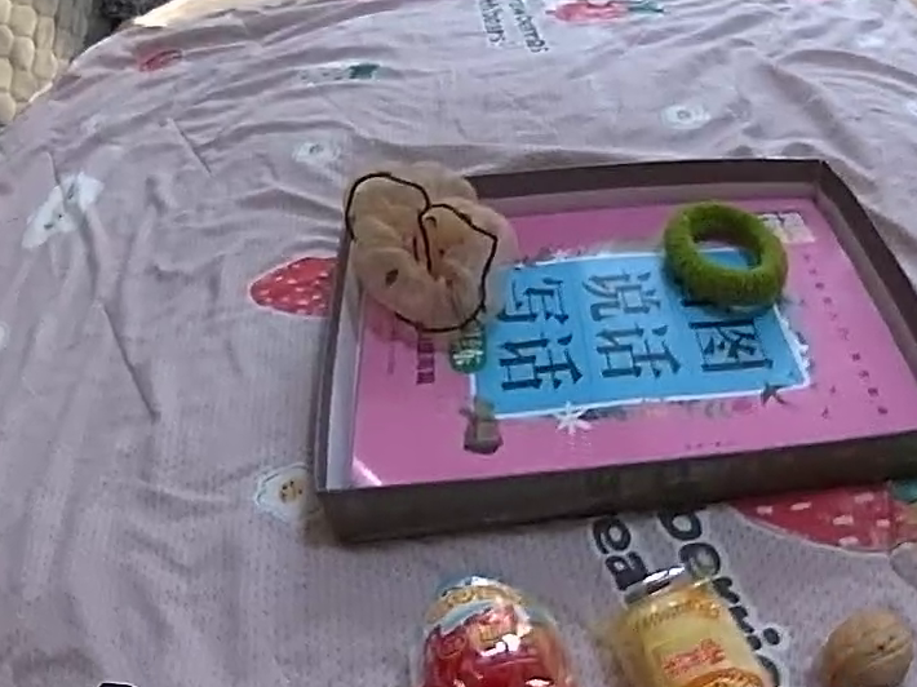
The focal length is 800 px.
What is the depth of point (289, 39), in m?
0.71
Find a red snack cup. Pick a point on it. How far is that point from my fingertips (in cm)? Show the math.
Where the fingertips would meet: pixel (500, 668), depth: about 13.1 cm
Red snack cup: pixel (503, 668), depth: about 25.0 cm
Forward = object depth - fingertip depth = 25.0 - 13.1 = 11.9 cm
Right of the fingertips: about 0.1 cm
Down from the fingertips: about 3.2 cm
Straight-line distance = sqrt(forward^2 + right^2 + down^2) = sqrt(11.9^2 + 0.1^2 + 3.2^2) = 12.3 cm
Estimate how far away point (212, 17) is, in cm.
77.8
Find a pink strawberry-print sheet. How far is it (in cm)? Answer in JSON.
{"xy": [102, 377], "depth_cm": 42.2}
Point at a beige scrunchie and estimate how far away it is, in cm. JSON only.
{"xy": [421, 244], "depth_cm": 41.8}
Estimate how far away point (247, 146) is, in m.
0.57
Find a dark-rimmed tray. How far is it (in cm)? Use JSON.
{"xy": [619, 490], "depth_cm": 33.5}
